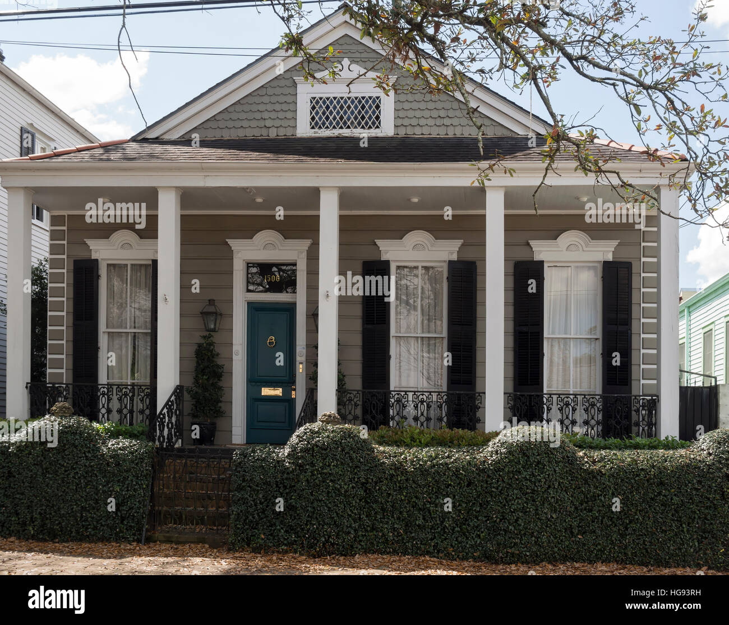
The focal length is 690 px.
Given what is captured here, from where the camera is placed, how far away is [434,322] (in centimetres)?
1074

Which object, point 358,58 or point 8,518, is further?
point 358,58

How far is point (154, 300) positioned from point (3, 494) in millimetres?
3766

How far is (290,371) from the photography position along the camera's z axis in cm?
1082

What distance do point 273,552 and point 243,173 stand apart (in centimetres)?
491

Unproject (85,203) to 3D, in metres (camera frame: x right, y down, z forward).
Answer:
(-4.37, -1.71, 10.76)

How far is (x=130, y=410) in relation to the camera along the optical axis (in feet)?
33.8

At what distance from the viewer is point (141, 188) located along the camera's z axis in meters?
9.53

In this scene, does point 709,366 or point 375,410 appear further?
point 709,366

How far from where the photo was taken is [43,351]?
536 inches

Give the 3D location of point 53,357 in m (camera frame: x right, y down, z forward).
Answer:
(-5.02, 0.72, 11.08)

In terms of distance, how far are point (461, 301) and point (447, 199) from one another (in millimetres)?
1554

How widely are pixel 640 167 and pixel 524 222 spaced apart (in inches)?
86.2

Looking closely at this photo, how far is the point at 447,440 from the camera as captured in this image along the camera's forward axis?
8.62 meters

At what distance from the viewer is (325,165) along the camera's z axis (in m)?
9.09

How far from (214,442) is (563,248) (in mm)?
6182

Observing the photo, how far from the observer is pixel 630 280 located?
409 inches

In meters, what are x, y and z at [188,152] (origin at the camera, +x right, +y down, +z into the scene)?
(-2.57, -2.34, 10.04)

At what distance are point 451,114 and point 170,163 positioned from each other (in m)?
4.58

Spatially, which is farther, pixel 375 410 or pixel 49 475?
pixel 375 410

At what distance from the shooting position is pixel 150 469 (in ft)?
25.3

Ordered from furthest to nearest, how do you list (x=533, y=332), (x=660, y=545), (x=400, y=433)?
(x=533, y=332) > (x=400, y=433) > (x=660, y=545)

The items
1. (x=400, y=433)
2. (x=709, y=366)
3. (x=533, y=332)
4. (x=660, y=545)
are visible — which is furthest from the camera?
(x=709, y=366)
